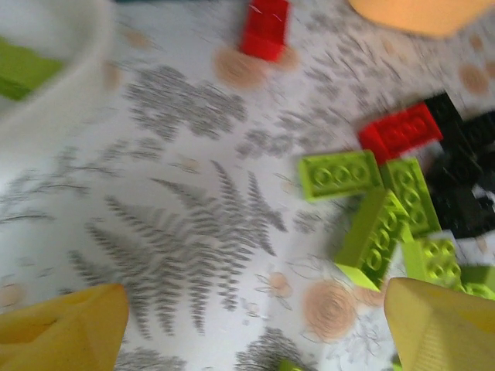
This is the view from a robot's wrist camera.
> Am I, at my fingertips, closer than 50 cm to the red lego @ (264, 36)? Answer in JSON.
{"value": true}
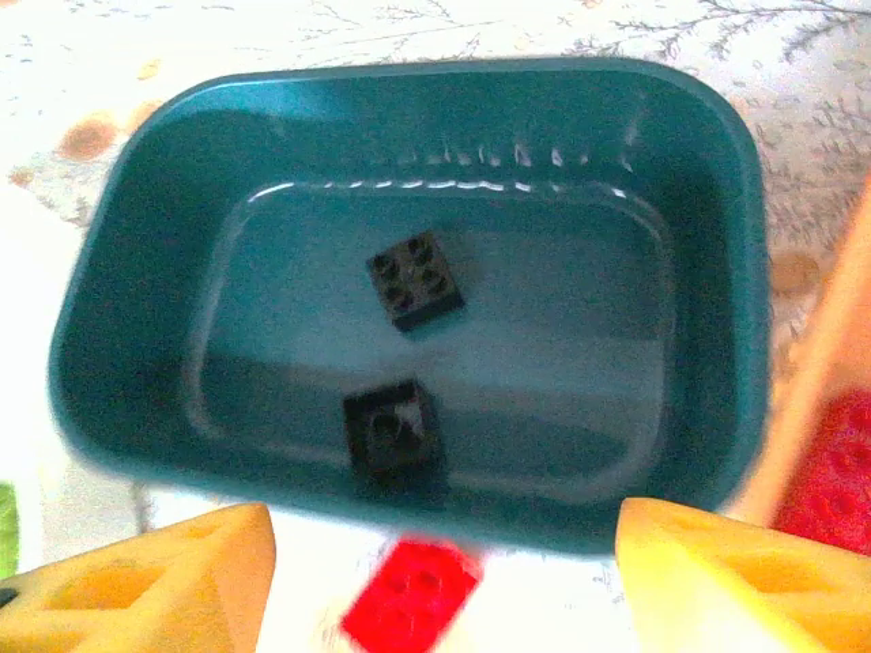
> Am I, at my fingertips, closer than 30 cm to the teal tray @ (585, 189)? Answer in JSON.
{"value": true}
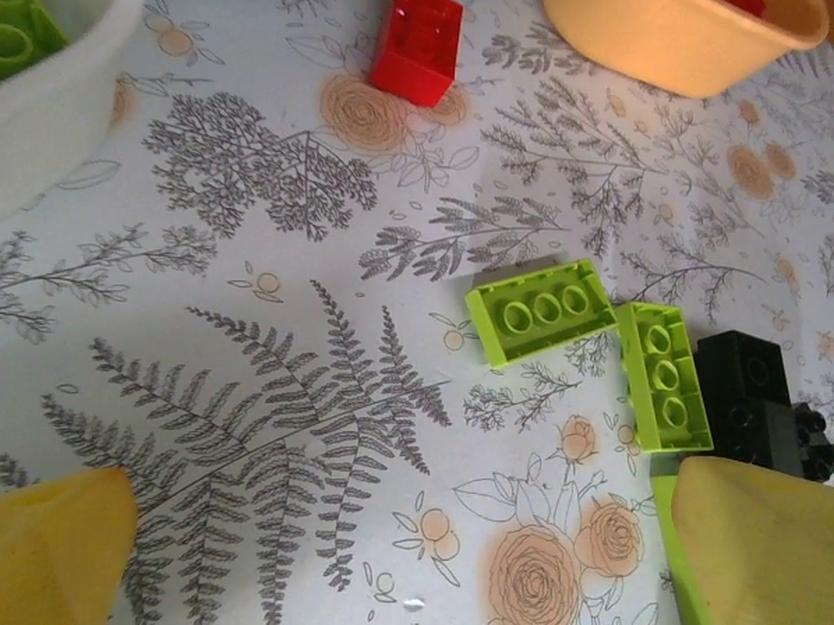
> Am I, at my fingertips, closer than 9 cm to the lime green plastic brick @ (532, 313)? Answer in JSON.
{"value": false}
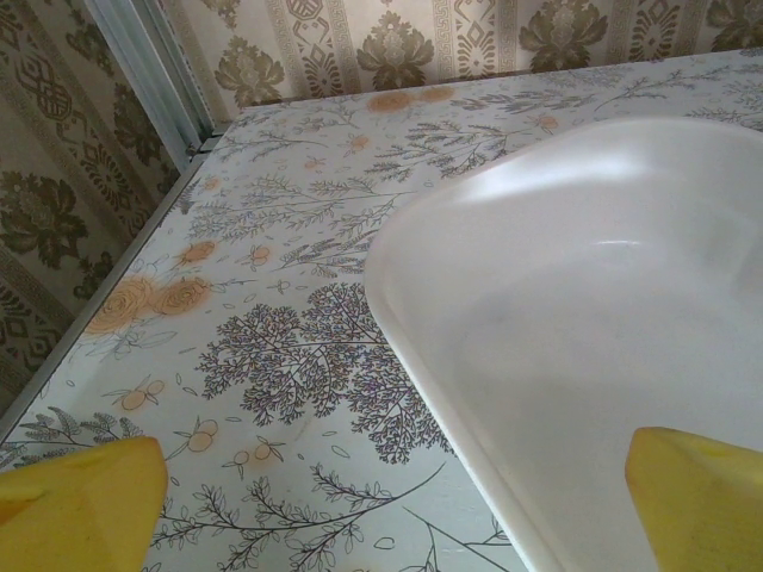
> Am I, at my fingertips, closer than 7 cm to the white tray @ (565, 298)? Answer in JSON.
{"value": false}
